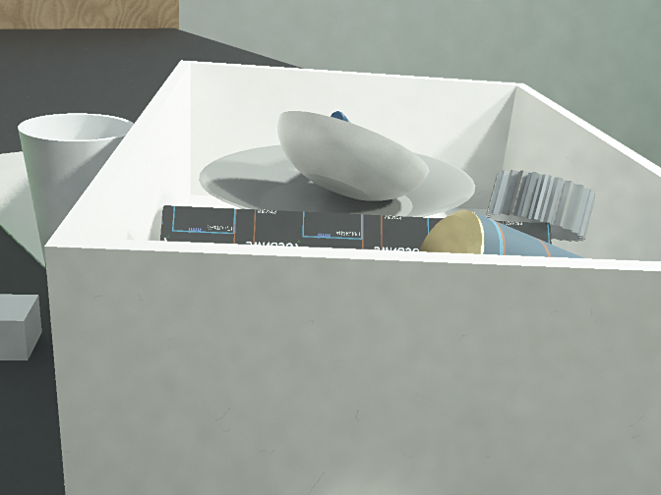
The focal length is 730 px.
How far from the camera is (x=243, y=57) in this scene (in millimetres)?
1417

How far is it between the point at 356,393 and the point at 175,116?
311 millimetres

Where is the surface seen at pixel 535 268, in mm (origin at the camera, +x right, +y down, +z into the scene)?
(77, 8, 273)

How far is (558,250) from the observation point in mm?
320

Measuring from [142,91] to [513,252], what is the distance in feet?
2.847

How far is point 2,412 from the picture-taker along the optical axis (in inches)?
14.31

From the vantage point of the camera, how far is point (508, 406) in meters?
0.297

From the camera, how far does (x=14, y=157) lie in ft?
2.400

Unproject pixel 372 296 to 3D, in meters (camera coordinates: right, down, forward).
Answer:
(0.016, 0.018, 0.273)

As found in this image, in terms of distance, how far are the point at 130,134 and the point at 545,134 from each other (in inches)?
12.87

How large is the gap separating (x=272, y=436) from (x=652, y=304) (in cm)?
15.8

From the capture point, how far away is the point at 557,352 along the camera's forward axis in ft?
0.946

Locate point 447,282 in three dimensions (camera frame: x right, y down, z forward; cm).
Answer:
(4.3, 1.3, 27.3)

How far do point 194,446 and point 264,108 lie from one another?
395 mm

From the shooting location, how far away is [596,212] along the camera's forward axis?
18.77 inches

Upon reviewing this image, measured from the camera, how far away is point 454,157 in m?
0.664

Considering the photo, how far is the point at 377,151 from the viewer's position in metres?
0.401

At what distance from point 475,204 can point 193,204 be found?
0.849ft
